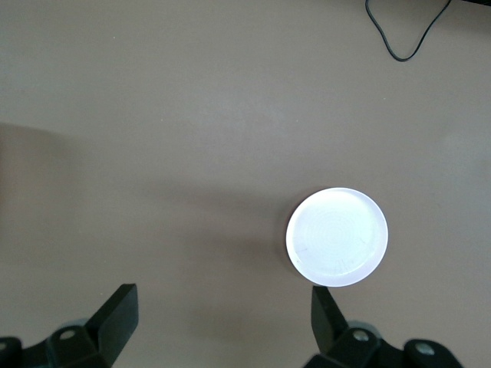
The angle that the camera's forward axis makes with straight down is 6 degrees.
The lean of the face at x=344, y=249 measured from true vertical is 89 degrees.
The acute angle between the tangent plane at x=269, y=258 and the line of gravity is 90 degrees.
